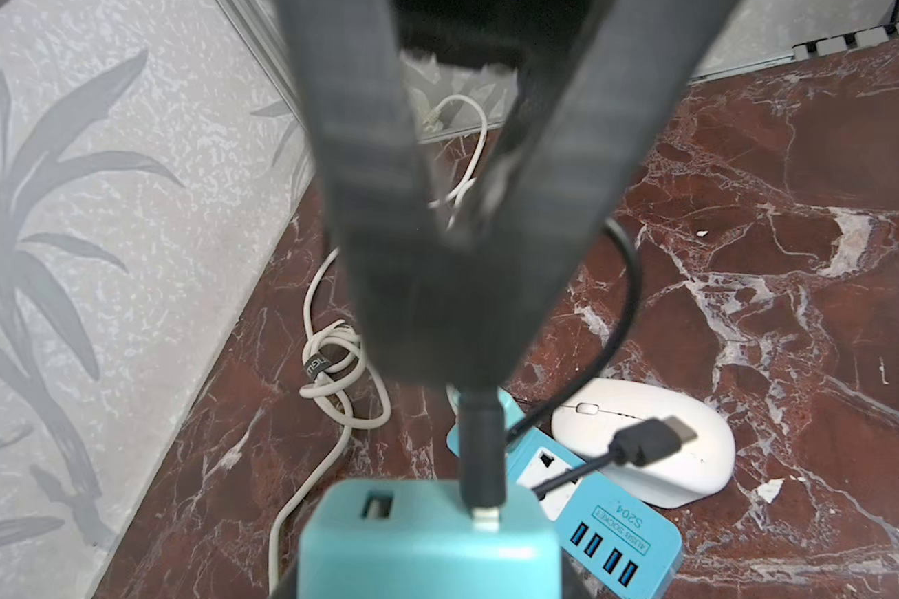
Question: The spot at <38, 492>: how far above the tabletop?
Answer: 7.5 centimeters.

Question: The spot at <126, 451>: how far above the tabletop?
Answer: 1.9 centimeters.

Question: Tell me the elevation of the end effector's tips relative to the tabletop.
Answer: 24.2 centimeters.

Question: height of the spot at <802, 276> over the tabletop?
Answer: 0.0 centimeters.

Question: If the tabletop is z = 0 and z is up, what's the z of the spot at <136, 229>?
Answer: 13.9 centimeters.

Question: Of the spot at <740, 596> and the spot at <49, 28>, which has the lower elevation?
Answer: The spot at <740, 596>.

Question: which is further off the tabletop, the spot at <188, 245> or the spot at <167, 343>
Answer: The spot at <188, 245>.

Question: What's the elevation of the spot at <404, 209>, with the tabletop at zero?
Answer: 31.4 centimeters.

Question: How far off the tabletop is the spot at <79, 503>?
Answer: 3.5 centimeters.

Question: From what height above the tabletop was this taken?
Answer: 33.9 centimeters.

